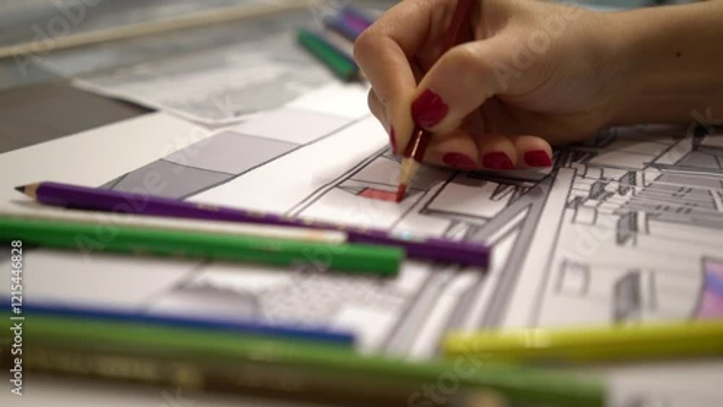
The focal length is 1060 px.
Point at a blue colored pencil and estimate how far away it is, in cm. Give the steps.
Location: (194, 323)
Opposite edges: (3, 300), (353, 338)
Apparent size = √((353 - 3)² + (338 - 300)²) = 352 px
True size ≈ 9.4 cm
Depth = focal length · true size / apparent size = 1060 · 9.4 / 352 = 28.3 cm
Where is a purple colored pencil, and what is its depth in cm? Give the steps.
Location: (229, 213)
Opposite edges: (20, 187), (485, 252)
Apparent size = √((485 - 20)² + (252 - 187)²) = 470 px
True size ≈ 15.1 cm
Depth = focal length · true size / apparent size = 1060 · 15.1 / 470 = 34.1 cm
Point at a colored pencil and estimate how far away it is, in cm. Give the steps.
Location: (308, 364)
Opposite edges: (5, 316), (603, 399)
Apparent size = √((603 - 5)² + (399 - 316)²) = 604 px
True size ≈ 15.5 cm
Depth = focal length · true size / apparent size = 1060 · 15.5 / 604 = 27.2 cm
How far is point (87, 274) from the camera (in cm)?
31.7
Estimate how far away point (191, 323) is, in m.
0.284
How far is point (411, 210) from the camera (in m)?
0.365
